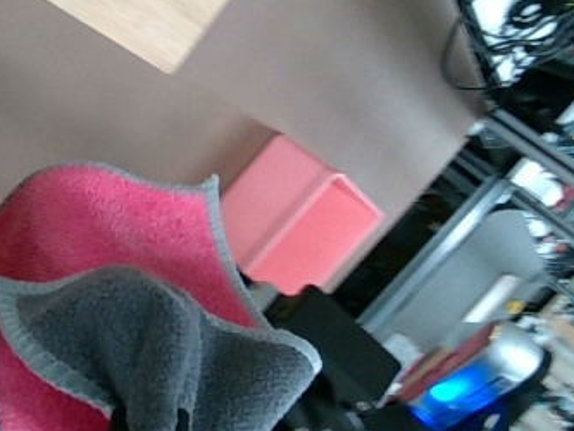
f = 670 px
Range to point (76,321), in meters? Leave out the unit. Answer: 0.154
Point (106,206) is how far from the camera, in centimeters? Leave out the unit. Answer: 20.9
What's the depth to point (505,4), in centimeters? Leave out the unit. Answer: 111.4
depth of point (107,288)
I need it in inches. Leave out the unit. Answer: 6.3
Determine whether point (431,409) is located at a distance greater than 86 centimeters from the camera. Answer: No
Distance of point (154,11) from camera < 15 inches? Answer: No
